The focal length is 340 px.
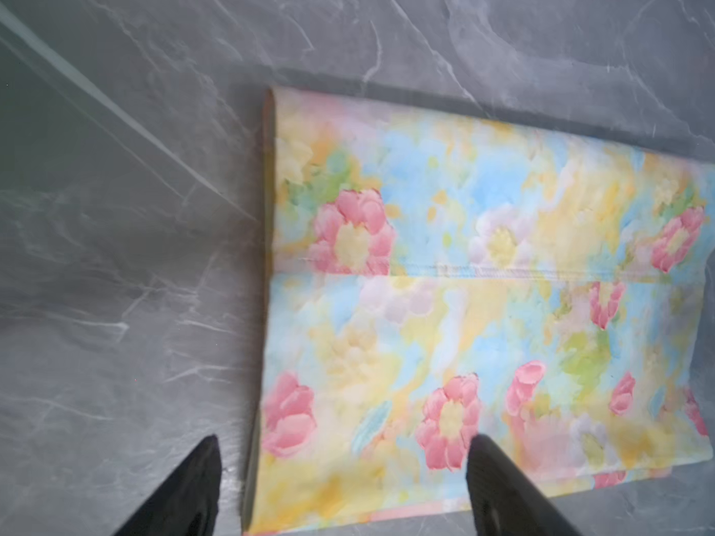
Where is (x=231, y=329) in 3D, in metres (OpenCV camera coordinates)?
(-0.060, 0.027, 0.162)

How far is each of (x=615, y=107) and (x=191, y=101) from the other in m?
0.30

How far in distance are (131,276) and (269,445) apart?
91 millimetres

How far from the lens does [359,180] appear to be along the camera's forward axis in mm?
159

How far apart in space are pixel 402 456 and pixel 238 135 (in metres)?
0.17

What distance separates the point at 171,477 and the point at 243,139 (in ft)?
0.43

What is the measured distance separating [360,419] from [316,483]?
3.4 cm

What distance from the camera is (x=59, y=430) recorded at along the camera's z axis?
0.14m

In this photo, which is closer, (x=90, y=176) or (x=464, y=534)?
(x=90, y=176)

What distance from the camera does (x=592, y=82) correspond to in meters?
0.26

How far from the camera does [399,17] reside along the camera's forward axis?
7.40 inches

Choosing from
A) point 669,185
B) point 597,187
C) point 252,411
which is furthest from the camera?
point 669,185

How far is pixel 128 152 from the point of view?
0.459 feet

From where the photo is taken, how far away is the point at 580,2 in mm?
246

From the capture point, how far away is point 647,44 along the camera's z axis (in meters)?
0.28

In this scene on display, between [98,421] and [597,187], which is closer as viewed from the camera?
[98,421]

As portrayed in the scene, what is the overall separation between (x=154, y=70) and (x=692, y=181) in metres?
0.34

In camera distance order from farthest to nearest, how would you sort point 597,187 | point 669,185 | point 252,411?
point 669,185, point 597,187, point 252,411

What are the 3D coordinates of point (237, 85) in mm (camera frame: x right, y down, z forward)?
(-56, -79, 156)

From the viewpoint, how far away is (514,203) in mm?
201

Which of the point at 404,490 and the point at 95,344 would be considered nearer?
the point at 95,344

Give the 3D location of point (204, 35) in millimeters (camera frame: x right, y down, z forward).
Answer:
(-68, -97, 149)

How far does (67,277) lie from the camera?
0.13m
